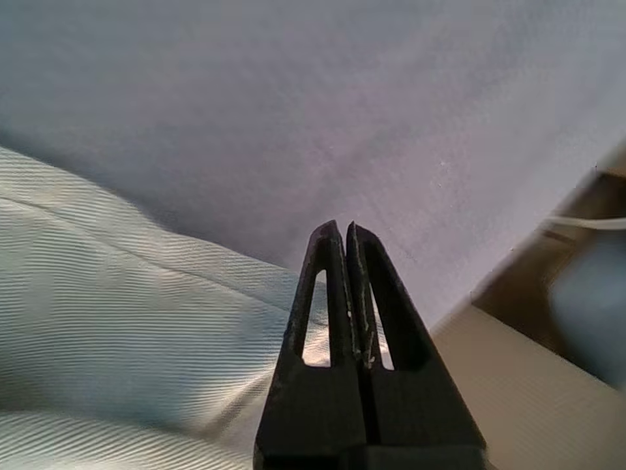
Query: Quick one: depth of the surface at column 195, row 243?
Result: 16.3 centimetres
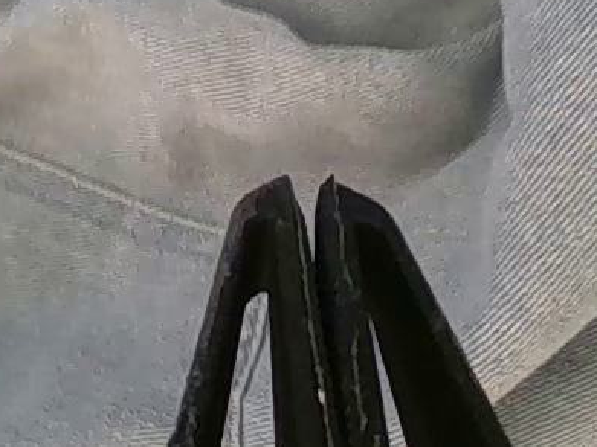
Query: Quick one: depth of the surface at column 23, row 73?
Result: 23.4 centimetres
